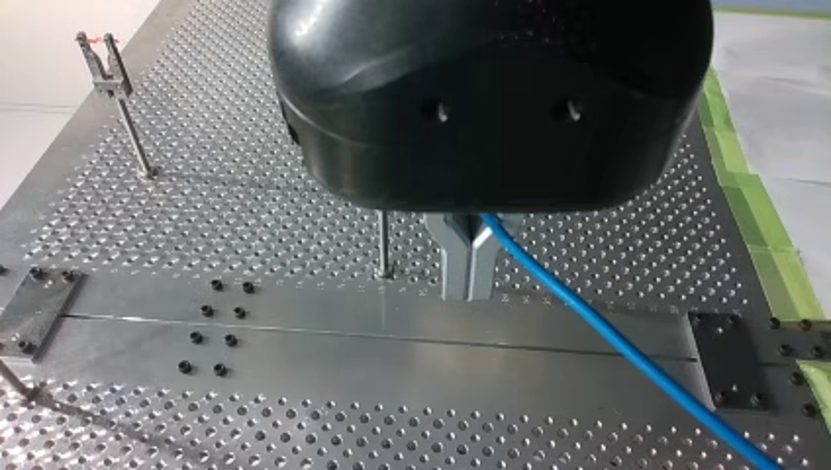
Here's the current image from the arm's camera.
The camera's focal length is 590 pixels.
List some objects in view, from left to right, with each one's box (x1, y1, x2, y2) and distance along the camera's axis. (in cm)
metal post with clamp: [76, 31, 159, 178], 57.4 cm
thin metal post: [116, 98, 157, 178], 66.8 cm
thin metal post: [376, 212, 392, 278], 58.3 cm

